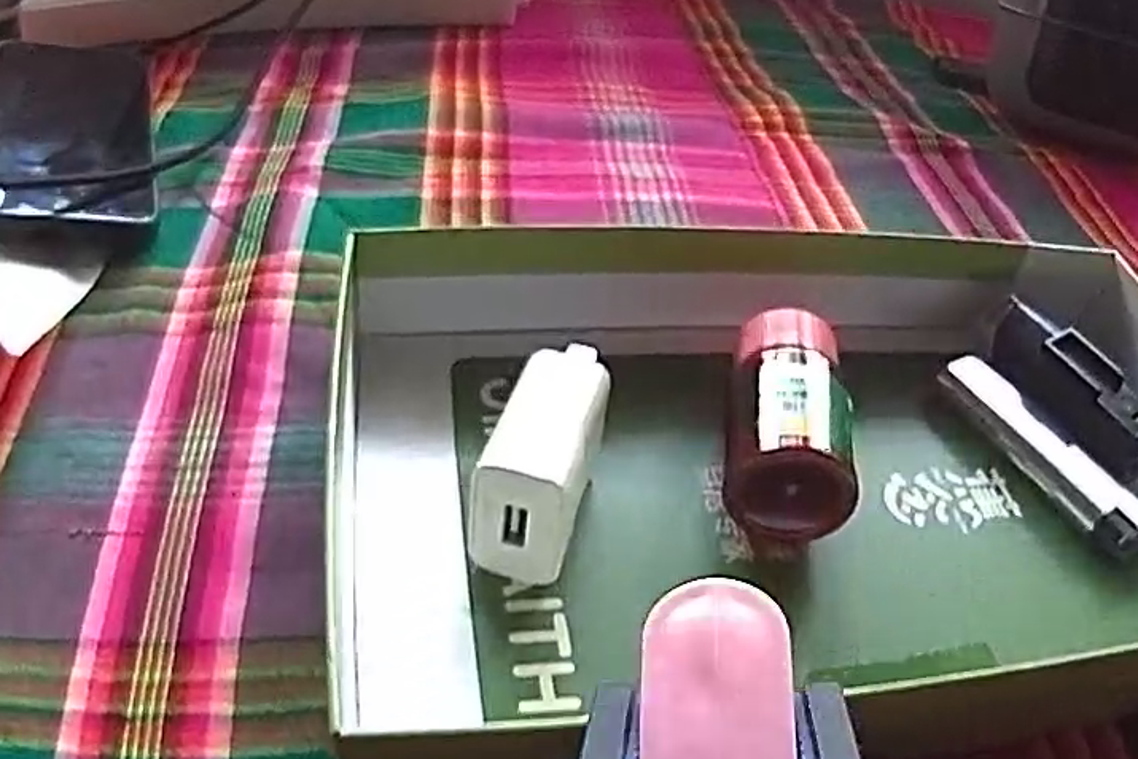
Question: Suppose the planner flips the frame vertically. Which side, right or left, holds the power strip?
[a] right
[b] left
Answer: [b] left

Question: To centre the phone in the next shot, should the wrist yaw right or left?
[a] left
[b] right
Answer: [a] left

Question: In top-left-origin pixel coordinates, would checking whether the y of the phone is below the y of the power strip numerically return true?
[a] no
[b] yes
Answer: [a] no

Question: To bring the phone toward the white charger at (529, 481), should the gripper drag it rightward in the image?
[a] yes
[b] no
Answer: [a] yes

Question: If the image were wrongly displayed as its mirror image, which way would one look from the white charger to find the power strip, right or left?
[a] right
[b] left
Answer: [a] right

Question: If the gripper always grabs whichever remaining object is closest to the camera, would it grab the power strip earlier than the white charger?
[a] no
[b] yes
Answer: [a] no

